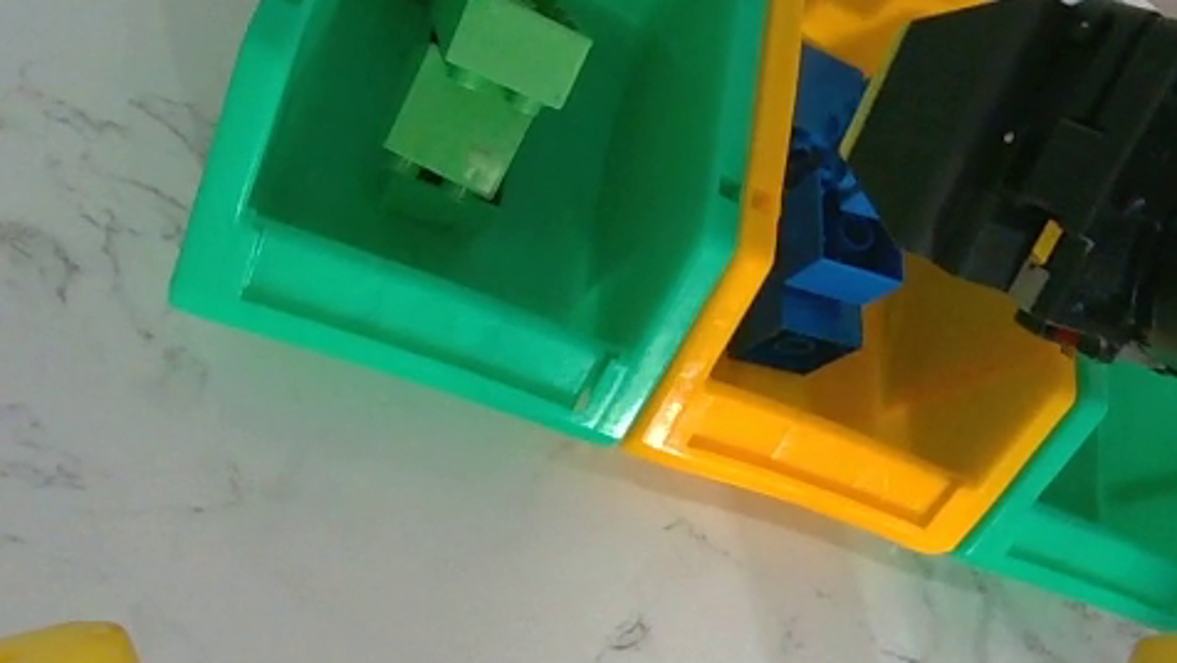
The green lego at (461,124) is the destination. Which way should the yellow-orange container at (901,458) be pushed: left or right?
Answer: Left.
Relative position in the image: is the green lego at (461,124) right or left of the blue lego at (797,332)?
Answer: Left.
Is the width of the green lego at (461,124) under 2 centimeters? Yes or no?
Answer: No.
If you start at the green lego at (461,124) and move toward the yellow-orange container at (901,458) in the picture, do you go down or up?
Answer: Down.
To get to the blue lego at (797,332), what vertical direction in the photo does the yellow-orange container at (901,458) need to move in?
Answer: Up.
